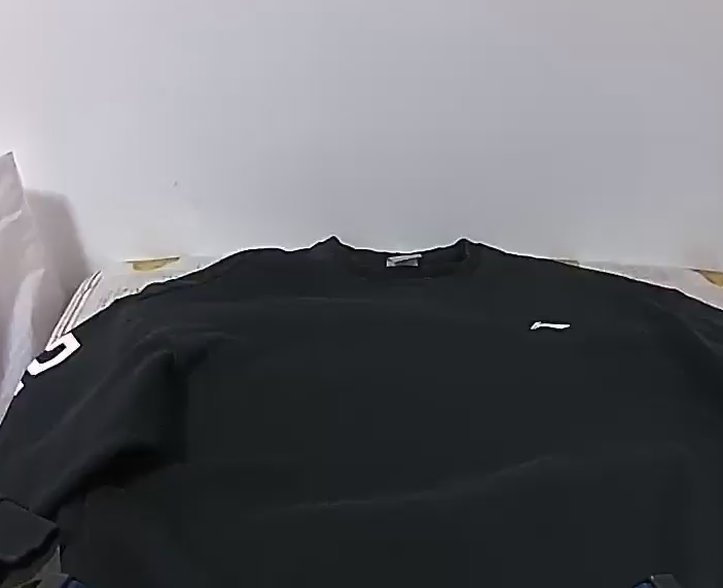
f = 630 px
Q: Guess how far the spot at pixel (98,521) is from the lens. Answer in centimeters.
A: 35
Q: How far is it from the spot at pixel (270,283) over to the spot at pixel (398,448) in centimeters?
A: 26
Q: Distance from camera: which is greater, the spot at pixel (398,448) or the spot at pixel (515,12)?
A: spot at pixel (515,12)
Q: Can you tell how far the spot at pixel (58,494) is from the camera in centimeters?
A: 36
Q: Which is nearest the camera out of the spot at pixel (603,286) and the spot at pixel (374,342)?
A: spot at pixel (374,342)
